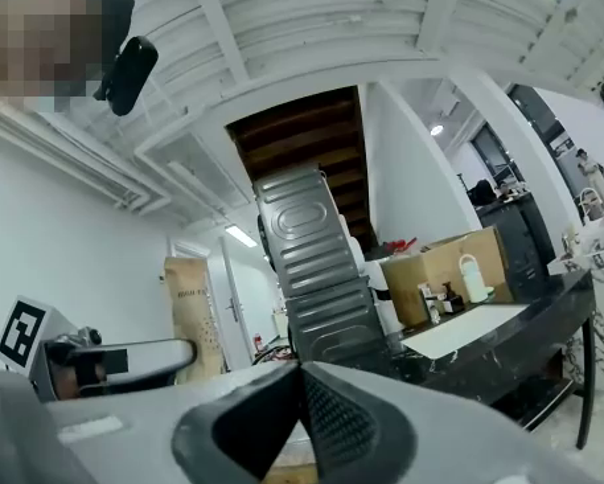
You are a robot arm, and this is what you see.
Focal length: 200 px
Of pixel x=379, y=217 and pixel x=366, y=312, the one farther from the camera is pixel x=379, y=217.
In camera coordinates, pixel x=259, y=97 has a depth of 141 centimetres.
Ranking pixel x=114, y=241 and pixel x=163, y=210 by depth, the farther comes out as pixel x=163, y=210.
The real-world distance between pixel x=163, y=210 and pixel x=364, y=322 is approximately 270 centimetres.
Of pixel x=206, y=179 and pixel x=364, y=322, the camera is closer to pixel x=364, y=322.
The vector from pixel x=379, y=217 to pixel x=366, y=312 has a length of 186 centimetres.
